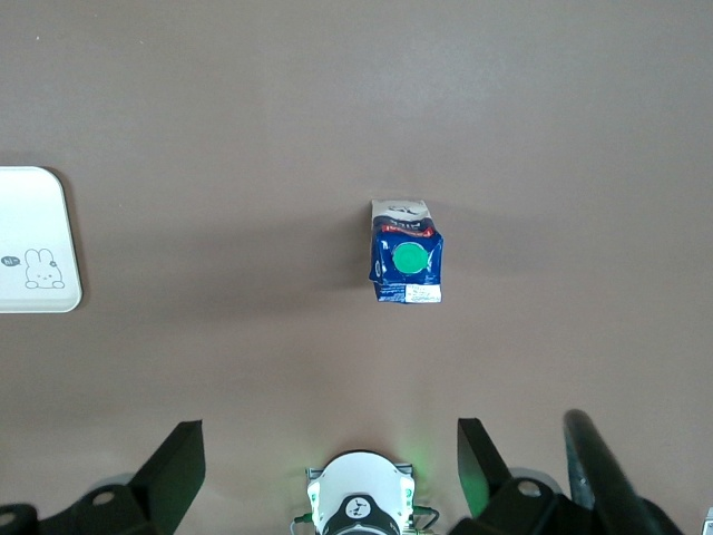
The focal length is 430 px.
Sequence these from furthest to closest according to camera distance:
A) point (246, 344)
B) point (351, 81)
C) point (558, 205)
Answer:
1. point (246, 344)
2. point (558, 205)
3. point (351, 81)

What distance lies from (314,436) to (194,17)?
2.137 feet

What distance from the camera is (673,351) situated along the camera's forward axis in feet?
2.247

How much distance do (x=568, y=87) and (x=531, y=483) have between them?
607 mm

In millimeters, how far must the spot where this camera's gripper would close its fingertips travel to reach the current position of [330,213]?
484

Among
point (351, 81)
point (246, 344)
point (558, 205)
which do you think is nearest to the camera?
point (351, 81)

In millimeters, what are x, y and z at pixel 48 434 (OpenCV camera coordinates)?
(-533, 283, 732)

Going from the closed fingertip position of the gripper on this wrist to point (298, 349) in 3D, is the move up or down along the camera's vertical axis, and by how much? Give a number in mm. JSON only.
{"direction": "down", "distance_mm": 68}

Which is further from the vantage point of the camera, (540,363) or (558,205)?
(540,363)

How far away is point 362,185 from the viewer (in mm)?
615

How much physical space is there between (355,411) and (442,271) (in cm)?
27.7

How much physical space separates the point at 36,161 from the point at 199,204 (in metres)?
0.236

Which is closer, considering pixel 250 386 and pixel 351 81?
pixel 351 81

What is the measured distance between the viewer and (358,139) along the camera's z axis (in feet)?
1.958

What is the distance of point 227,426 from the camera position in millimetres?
726

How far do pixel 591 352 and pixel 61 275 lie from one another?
32.79 inches

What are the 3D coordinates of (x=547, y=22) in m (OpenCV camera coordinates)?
(0.245, -0.320, 0.555)

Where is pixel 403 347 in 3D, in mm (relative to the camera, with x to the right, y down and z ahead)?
(71, 124, 685)

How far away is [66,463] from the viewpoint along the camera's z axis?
74.8 centimetres

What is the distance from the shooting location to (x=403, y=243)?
0.438 meters

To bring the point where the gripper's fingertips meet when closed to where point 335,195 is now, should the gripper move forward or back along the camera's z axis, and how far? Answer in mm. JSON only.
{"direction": "forward", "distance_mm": 455}

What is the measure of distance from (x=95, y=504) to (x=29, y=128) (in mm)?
681

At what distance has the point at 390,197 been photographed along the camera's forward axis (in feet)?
2.033

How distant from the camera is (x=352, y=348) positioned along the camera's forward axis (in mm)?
685

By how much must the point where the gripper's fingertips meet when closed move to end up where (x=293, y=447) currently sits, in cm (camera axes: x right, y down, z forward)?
(-10.2, 24.6, 57.4)

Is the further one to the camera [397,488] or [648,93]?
[397,488]

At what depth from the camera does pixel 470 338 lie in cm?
68.0
